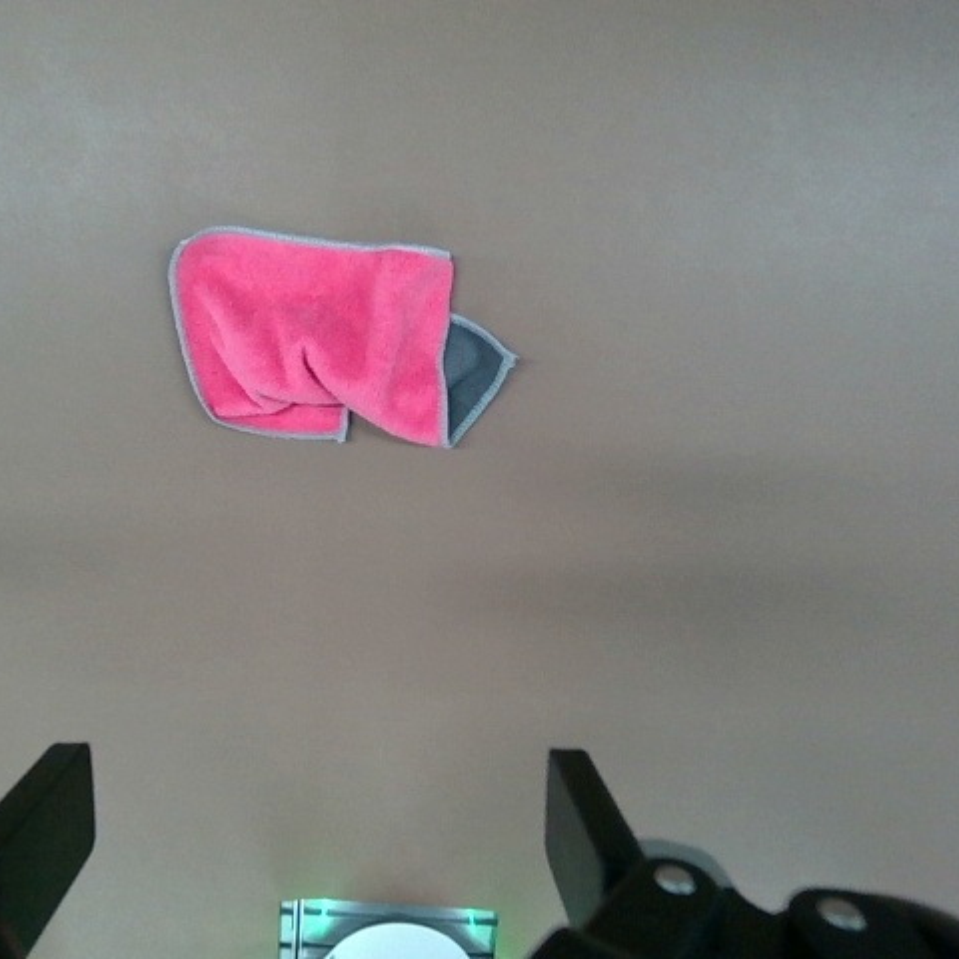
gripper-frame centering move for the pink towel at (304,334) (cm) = left: 3.7, up: 11.9
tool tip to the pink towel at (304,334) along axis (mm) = 396
